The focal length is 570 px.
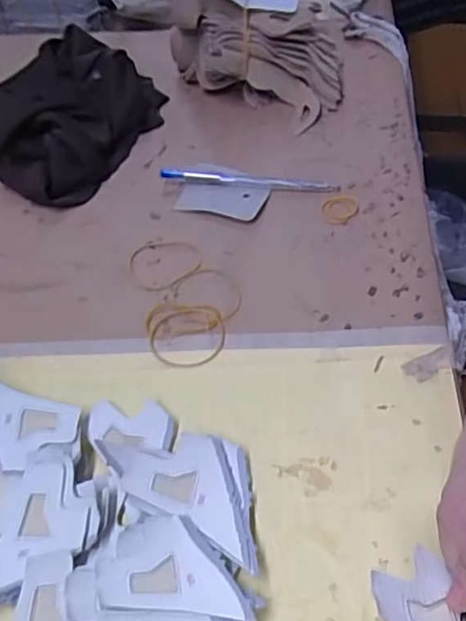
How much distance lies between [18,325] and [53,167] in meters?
0.133

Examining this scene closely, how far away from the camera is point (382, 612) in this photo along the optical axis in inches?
8.18

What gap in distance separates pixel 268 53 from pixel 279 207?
14.3 cm

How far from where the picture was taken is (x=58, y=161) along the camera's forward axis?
0.472 metres

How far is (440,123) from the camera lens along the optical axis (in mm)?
1456

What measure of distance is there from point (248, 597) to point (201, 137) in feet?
1.219

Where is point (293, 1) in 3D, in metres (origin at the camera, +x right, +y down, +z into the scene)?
(0.054, -0.260, 0.497)

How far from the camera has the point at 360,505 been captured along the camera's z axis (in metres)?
0.314

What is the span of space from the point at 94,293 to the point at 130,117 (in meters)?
0.175

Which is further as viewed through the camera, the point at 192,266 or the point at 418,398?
the point at 192,266

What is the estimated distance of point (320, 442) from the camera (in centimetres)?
33.8

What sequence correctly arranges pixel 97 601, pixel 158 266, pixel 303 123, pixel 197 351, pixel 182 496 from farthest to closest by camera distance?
pixel 303 123 > pixel 158 266 > pixel 197 351 > pixel 182 496 > pixel 97 601

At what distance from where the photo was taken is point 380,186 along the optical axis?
1.478 feet

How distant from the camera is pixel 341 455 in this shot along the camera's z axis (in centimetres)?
33.2

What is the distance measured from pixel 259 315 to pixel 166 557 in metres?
0.165

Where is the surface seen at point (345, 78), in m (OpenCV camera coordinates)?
(0.103, -0.209, 0.521)

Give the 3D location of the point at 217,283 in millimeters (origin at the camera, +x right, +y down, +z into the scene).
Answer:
(-9, -18, 410)

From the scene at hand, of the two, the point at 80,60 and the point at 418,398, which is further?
the point at 80,60

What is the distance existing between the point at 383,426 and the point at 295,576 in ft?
0.334

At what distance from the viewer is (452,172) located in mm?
1034

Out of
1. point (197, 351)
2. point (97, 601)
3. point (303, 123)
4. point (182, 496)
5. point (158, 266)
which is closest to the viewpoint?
point (97, 601)

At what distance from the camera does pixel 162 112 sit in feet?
1.735

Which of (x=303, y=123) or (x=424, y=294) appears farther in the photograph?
(x=303, y=123)
